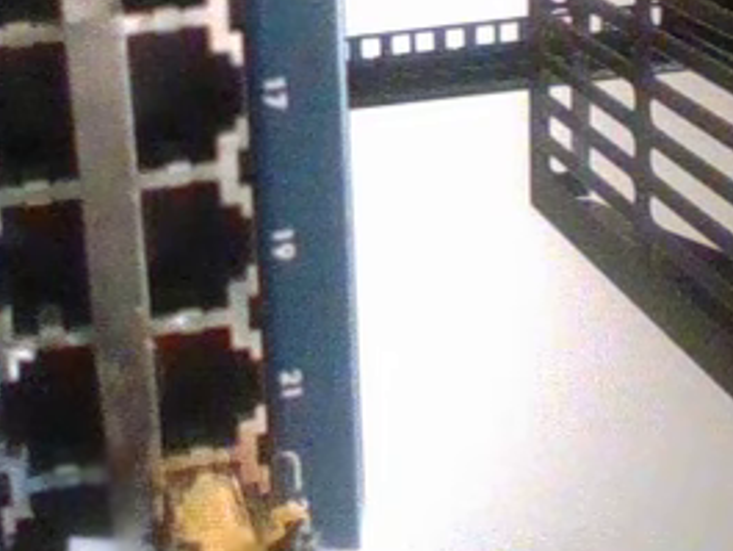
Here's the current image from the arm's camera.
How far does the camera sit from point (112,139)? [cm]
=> Roughly 14 centimetres
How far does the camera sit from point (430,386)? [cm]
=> Roughly 306 centimetres
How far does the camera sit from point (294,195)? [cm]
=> Roughly 15 centimetres
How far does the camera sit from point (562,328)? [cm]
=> Roughly 306 centimetres
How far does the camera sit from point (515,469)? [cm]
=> Roughly 316 centimetres
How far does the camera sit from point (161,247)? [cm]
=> Roughly 15 centimetres
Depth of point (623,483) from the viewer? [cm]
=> Roughly 322 centimetres
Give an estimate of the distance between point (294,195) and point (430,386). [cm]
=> Roughly 292 centimetres
